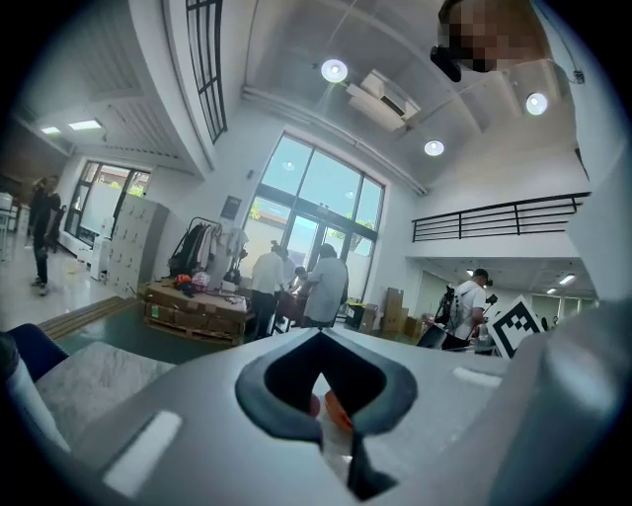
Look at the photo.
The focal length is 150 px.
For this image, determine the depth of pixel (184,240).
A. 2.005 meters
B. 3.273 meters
A. 2.005 meters
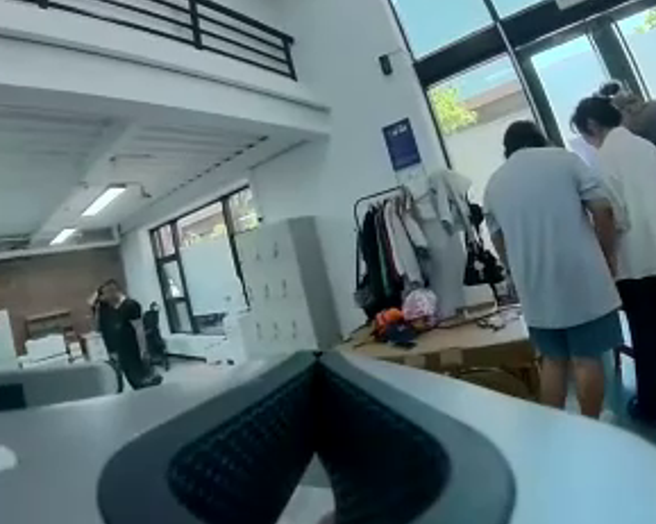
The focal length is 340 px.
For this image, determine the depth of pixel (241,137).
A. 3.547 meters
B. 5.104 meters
A. 3.547 meters
